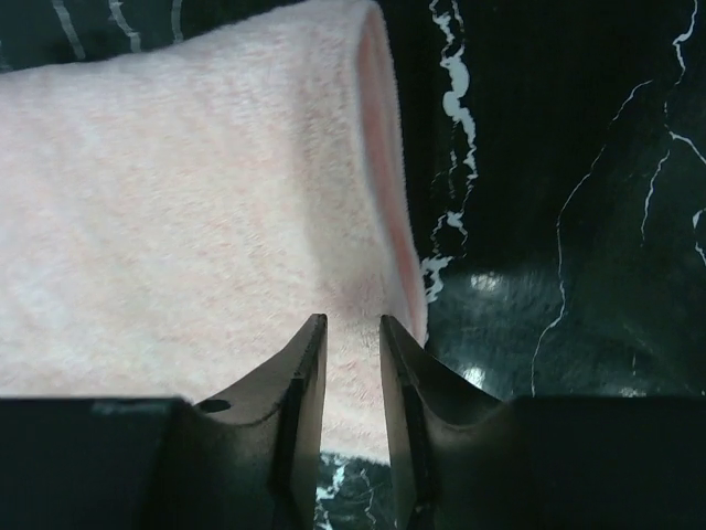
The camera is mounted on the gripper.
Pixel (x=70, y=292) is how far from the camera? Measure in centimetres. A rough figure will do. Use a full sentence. Looking through the camera, pixel (x=70, y=292) is about 20 cm away.
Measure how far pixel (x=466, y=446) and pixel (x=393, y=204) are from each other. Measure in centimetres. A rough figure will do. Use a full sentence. Between pixel (x=466, y=446) and pixel (x=393, y=204), the distance is 10 cm.
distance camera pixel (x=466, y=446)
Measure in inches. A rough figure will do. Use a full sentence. Pixel (x=466, y=446) has a depth from the camera of 2 in.
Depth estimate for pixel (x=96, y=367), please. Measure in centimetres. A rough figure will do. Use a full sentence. Seen from the camera, pixel (x=96, y=367) lies at a depth of 22 cm.
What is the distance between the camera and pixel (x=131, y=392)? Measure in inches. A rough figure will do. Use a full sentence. The range from the camera to pixel (x=131, y=392) is 9 in.
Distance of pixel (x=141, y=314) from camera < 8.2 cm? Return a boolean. false
